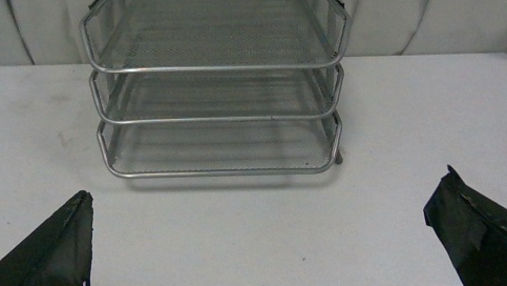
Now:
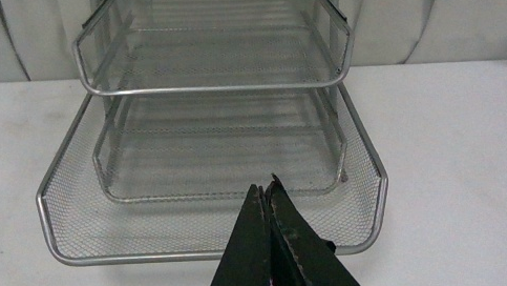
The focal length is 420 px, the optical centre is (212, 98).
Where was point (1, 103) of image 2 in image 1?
[6, 85]
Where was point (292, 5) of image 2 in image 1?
out of view
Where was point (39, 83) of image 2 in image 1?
[43, 67]
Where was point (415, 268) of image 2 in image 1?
[404, 243]
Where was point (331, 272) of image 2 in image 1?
on the gripper
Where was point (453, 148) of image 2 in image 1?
[446, 135]
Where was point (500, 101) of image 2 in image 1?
[492, 91]
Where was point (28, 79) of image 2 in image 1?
[33, 63]
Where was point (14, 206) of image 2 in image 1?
[20, 181]
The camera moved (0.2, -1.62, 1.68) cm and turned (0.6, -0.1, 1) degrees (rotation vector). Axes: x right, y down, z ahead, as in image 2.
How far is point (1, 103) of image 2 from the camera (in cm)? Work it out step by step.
Match in image 1: (6, 85)
Lens distortion: small
Without the rotation = (6, 85) rotated by (-0.6, 0.1, -1) degrees = (7, 93)
Shift in y = 93 - 103 = -10 px
Pixels from centre = 93 - 98 = -5 px
Depth = (focal length * move down - pixels from centre * move ahead) / shift = (420 * (-1.62) - (-5) * 1.68) / (-10) = (-680.4 - (-8.4)) / (-10) = -672 / (-10) = 67.2 cm
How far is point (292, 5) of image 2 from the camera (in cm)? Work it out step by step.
Match in image 1: out of view, so can't triangulate
Depth: about 67.1 cm
